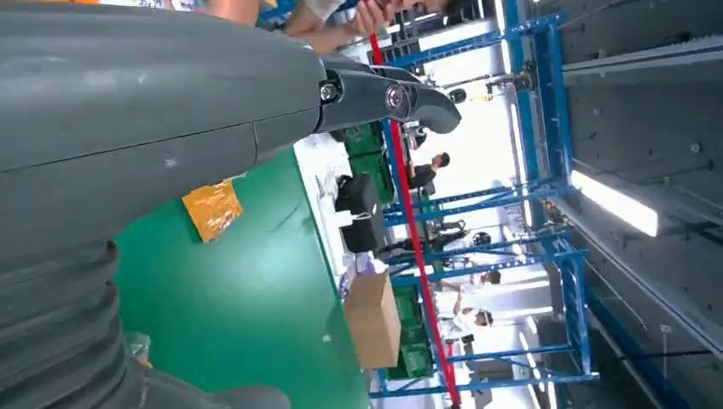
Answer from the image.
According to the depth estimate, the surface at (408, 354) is 2.67 meters from the camera.
